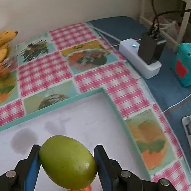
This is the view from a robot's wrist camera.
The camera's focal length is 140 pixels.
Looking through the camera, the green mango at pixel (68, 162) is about 3.3 inches away.
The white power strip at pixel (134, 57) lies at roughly 12.1 inches from the camera.
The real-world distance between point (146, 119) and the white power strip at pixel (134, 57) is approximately 5.7 inches.
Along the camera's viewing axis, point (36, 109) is 10.0 inches out.
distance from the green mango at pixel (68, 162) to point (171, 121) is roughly 9.4 inches
